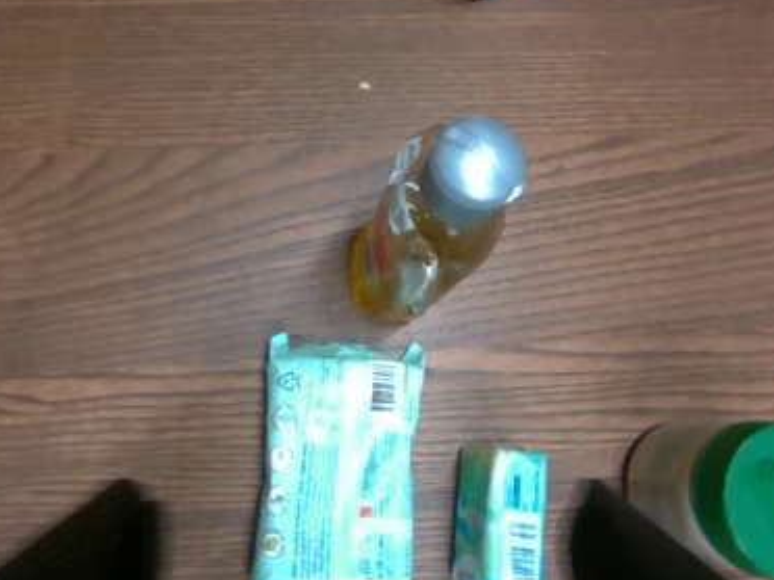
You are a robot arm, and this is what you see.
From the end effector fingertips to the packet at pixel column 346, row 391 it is 9.2 inches.
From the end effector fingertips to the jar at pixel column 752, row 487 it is 10.1 inches.
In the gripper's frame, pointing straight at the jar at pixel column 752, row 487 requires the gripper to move down.
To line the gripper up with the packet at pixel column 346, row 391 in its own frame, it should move 0.1 inches right and 4.8 inches down.
